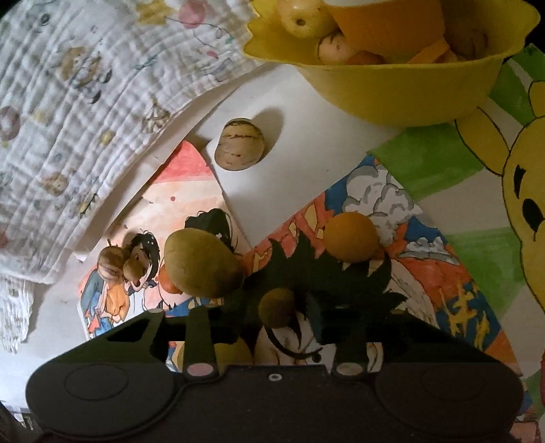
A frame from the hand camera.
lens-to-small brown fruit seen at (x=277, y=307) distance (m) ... 0.174
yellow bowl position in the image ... (x=409, y=92)
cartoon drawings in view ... yes
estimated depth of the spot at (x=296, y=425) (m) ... 0.039
